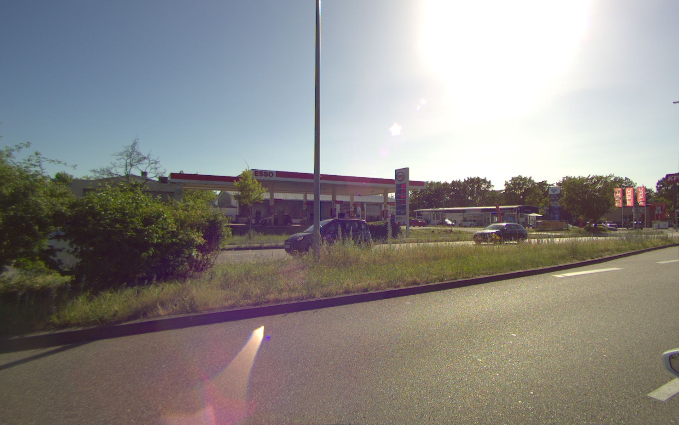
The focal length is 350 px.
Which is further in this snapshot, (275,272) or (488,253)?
(488,253)

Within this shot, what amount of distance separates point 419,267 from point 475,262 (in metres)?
1.89

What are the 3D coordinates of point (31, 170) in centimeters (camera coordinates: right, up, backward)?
(-446, 62, -500)

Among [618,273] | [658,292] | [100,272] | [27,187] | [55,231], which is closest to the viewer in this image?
[27,187]

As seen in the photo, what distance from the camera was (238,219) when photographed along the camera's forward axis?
5419 cm

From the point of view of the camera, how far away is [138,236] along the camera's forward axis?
5531 millimetres

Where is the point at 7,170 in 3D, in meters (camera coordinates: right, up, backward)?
(-4.67, 0.60, -4.85)

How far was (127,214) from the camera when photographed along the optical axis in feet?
18.2

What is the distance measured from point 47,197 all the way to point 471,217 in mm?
72545

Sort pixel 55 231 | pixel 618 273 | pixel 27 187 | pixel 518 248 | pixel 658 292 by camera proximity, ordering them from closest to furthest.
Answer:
pixel 27 187 < pixel 55 231 < pixel 658 292 < pixel 618 273 < pixel 518 248

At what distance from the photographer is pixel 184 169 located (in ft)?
123

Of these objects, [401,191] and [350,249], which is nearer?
[350,249]

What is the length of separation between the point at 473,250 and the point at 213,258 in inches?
271

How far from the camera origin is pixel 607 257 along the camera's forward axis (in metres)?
12.5

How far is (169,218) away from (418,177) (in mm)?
41896

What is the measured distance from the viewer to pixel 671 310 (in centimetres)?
556

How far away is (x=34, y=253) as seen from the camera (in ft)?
19.0

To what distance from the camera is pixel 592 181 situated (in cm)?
5156

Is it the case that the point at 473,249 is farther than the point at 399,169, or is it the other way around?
the point at 399,169

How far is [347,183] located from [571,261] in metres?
34.2

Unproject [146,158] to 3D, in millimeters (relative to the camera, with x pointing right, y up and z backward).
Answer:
(-12592, 3475, -22430)

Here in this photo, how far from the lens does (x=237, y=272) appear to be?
22.2ft

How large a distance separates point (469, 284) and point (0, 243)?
25.9ft
